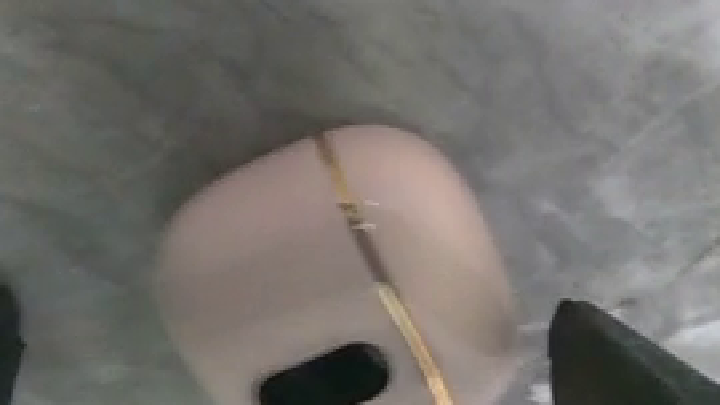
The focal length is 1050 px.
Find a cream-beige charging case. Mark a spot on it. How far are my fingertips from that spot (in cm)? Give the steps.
Where the fingertips would meet: pixel (280, 317), depth ≈ 14.9 cm
Cream-beige charging case: pixel (334, 294), depth ≈ 13.0 cm
Forward = object depth - fingertip depth = 13.0 - 14.9 = -1.9 cm
Right of the fingertips ≈ 0.7 cm
Down from the fingertips ≈ -0.5 cm
Straight-line distance = √(forward² + right² + down²) = √((-1.9)² + 0.7² + (-0.5)²) = 2.1 cm
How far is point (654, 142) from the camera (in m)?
0.16
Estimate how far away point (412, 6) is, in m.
0.14
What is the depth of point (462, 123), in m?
0.15
